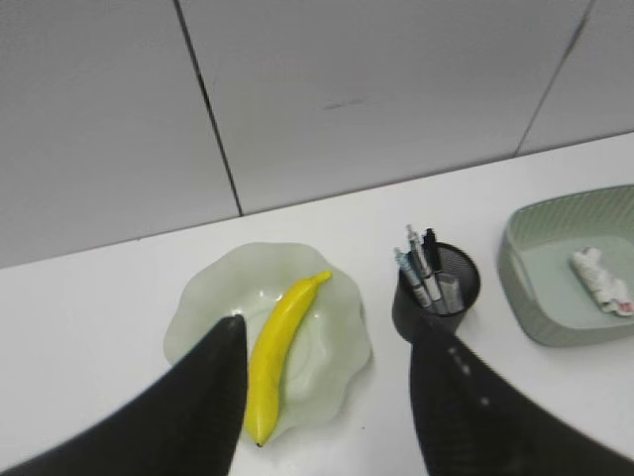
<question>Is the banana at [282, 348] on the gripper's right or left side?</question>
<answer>left</answer>
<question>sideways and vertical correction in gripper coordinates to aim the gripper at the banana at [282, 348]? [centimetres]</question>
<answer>4.2 to the left; 24.0 down</answer>
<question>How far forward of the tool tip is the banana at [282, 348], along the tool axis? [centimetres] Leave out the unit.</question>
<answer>33.6</answer>
